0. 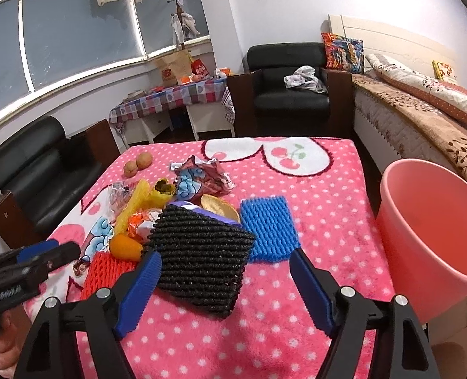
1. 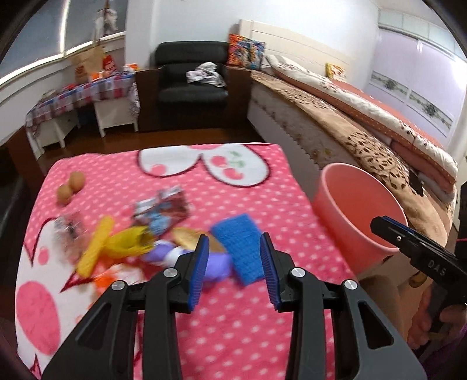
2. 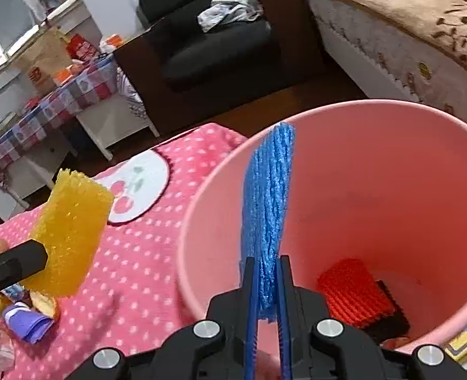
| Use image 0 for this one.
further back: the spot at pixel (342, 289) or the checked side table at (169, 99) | The checked side table at (169, 99). |
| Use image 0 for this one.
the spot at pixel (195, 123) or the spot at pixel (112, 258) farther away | The spot at pixel (195, 123). |
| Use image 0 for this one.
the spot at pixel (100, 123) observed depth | 3 ft. |
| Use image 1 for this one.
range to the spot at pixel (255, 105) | 4 ft. |
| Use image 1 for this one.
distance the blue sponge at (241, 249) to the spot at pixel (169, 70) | 6 ft. |
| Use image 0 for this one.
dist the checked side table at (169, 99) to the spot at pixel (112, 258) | 5 ft. |
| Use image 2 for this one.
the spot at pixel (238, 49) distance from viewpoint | 4 ft. |
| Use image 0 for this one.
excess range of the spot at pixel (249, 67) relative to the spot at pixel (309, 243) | 5 ft. |
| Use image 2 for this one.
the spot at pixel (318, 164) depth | 1 ft. |
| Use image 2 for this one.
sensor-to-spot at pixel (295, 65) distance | 5 ft. |
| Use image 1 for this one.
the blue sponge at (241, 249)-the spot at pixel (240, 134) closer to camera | The blue sponge at (241, 249). |
